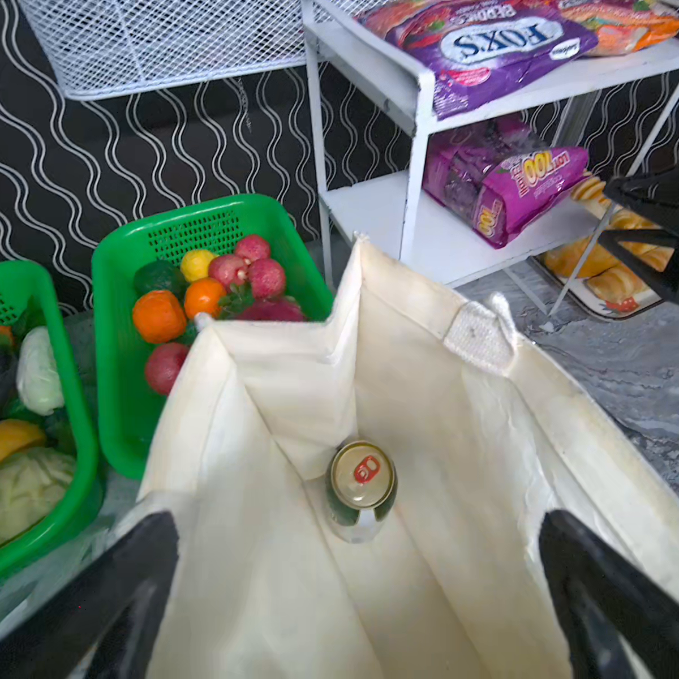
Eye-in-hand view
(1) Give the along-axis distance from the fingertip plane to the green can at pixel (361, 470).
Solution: 17.7 centimeters
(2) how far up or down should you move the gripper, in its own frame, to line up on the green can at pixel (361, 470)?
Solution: 16.9 centimeters down
